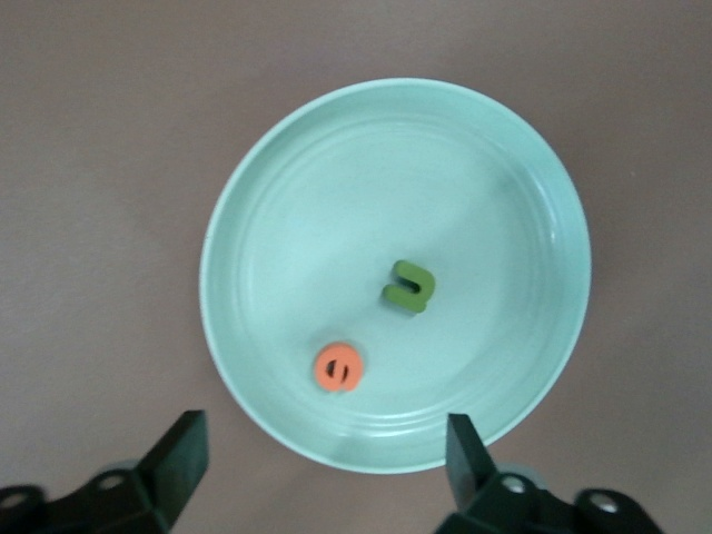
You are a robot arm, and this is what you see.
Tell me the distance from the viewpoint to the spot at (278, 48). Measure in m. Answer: 0.209m
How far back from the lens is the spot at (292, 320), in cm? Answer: 22.5cm
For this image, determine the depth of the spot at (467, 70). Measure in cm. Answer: 22.5cm
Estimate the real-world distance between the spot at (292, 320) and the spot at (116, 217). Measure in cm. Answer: 10.0cm
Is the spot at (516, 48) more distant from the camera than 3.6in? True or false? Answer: true
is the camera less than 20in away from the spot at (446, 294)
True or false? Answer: true
